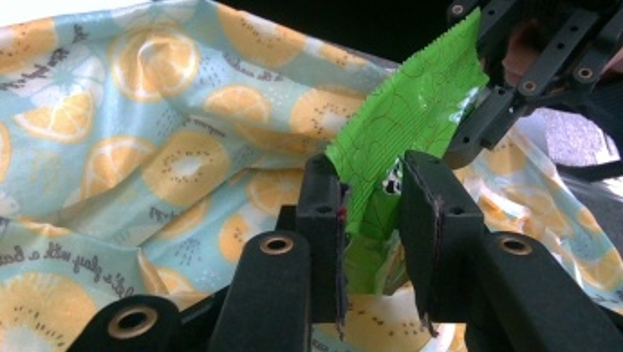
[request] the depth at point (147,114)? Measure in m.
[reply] 0.198 m
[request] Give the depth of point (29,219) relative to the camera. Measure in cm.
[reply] 15.4 cm
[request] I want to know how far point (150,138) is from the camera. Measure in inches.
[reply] 7.9 in
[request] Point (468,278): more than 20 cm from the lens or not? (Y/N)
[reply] N
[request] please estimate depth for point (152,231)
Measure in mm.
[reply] 216 mm
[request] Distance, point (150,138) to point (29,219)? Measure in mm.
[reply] 64 mm
